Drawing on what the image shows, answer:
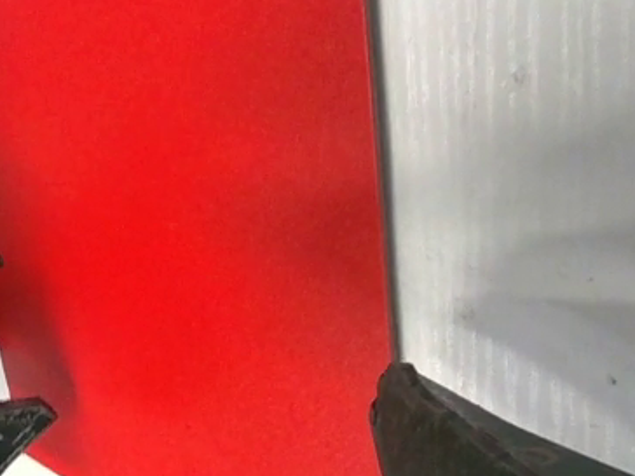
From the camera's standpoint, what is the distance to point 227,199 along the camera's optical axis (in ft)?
0.679

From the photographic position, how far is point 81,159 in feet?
0.839

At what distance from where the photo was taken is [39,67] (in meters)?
0.259

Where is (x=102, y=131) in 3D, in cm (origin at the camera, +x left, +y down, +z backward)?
(7.1, -3.5, -24.1)

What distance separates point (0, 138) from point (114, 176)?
84 millimetres

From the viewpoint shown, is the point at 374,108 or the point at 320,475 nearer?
the point at 374,108

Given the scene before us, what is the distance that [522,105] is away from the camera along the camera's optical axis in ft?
0.479

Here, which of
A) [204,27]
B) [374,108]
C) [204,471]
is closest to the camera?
[374,108]

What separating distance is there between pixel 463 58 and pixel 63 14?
14.6cm

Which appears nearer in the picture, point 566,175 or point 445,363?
point 566,175

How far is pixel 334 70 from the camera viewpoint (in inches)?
6.70

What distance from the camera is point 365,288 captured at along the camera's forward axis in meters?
0.181

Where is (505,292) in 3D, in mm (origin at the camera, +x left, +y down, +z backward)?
(-36, 11, -159)

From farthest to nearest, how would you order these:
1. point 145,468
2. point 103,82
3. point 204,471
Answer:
point 145,468 → point 204,471 → point 103,82

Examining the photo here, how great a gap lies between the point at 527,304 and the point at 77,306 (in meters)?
0.190

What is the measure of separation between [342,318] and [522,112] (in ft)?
0.221

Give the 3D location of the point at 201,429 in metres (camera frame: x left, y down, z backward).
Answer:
(0.040, 0.066, -0.252)

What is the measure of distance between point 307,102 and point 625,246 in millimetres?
74

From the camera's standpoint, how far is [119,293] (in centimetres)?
26.4

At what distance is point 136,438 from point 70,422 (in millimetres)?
62

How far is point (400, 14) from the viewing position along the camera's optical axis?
159 mm

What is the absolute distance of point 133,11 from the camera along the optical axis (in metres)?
0.214

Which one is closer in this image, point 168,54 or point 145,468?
point 168,54
